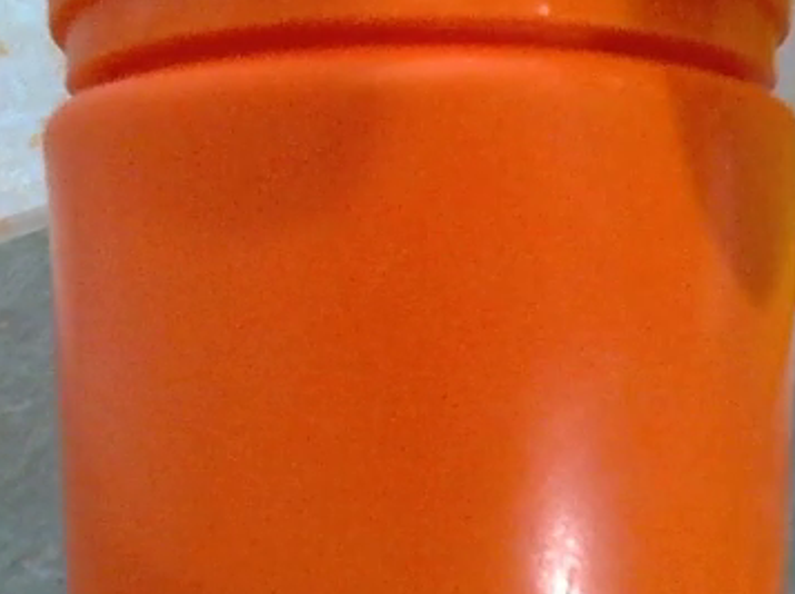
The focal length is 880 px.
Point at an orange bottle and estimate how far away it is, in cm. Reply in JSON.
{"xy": [424, 145], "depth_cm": 4.6}
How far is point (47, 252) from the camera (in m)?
0.533
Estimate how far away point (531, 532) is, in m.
0.049
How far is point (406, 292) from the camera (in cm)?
4.7
